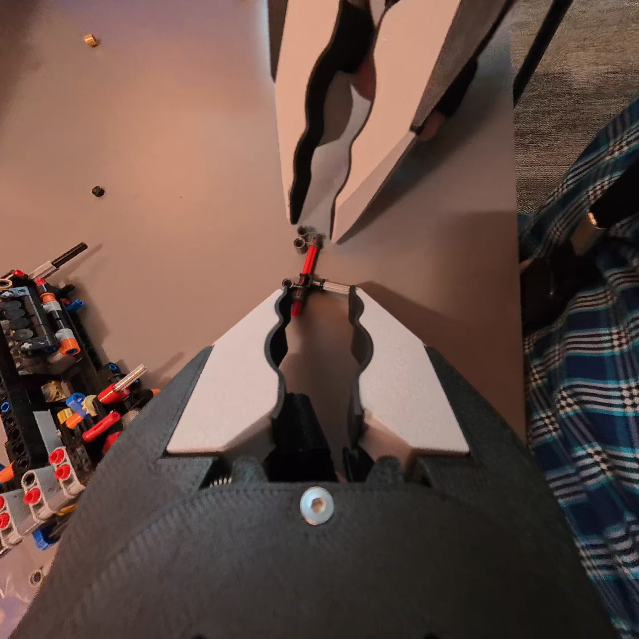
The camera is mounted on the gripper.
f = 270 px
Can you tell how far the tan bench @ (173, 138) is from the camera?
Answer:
About 0.210 metres.
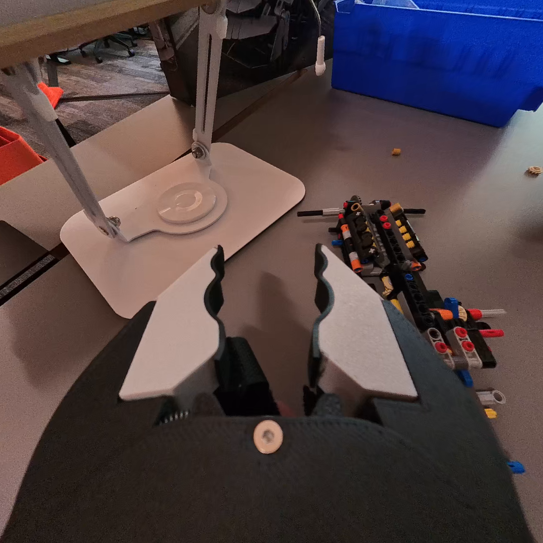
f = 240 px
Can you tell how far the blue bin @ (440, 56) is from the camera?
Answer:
About 0.310 metres.
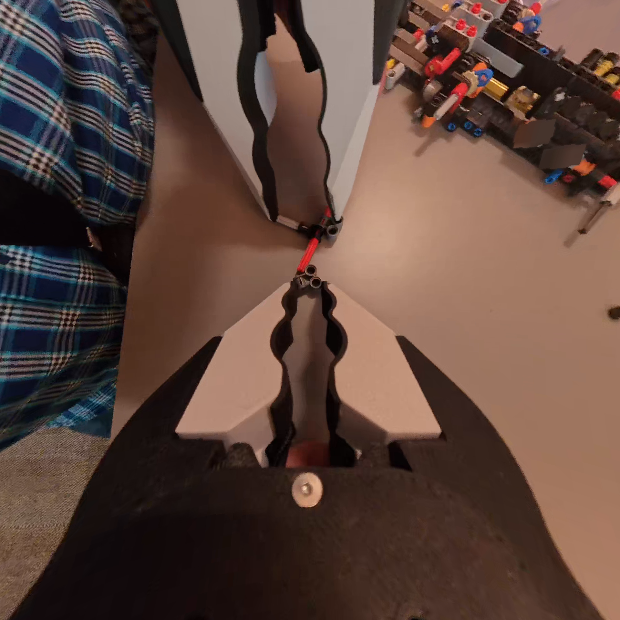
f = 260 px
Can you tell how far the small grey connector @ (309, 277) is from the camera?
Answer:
About 0.156 metres.
